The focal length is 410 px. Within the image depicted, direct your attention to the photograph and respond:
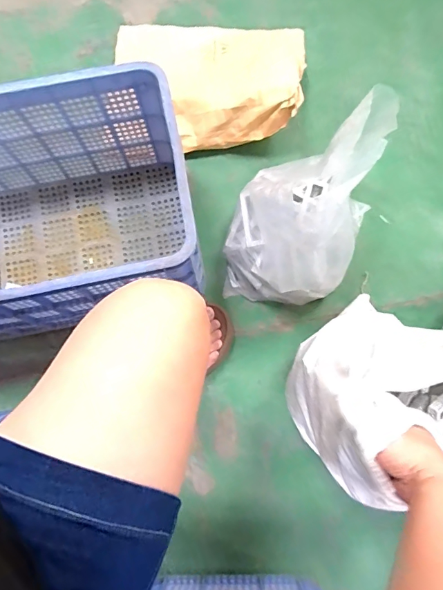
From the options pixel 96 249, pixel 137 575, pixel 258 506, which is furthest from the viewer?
pixel 96 249

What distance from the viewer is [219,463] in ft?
2.62

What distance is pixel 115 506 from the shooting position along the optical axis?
1.001ft

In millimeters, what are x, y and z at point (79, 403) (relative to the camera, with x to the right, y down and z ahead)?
(-117, 89, 333)

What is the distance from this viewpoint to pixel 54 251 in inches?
34.96

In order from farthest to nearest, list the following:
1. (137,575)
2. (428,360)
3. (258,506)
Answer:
(258,506), (428,360), (137,575)

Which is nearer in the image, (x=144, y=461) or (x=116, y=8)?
(x=144, y=461)

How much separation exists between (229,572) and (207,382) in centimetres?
35.0

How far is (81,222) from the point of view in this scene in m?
0.91

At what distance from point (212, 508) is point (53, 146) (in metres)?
0.78

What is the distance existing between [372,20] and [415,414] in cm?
102.0

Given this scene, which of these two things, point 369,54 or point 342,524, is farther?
point 369,54

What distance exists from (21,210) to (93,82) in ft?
1.23

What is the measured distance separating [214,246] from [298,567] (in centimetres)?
66.6

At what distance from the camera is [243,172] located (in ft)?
3.09

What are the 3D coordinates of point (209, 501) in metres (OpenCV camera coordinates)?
(-0.023, 0.404, 0.787)

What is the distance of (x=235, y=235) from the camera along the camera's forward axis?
2.651 feet

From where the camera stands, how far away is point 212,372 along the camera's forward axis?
81.9cm

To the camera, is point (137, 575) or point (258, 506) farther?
point (258, 506)

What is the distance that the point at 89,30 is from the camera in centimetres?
104.0

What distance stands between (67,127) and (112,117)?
8.7cm

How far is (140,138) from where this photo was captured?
0.84 metres

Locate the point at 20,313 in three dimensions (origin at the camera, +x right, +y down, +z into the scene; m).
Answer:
(-0.342, 0.032, 0.690)
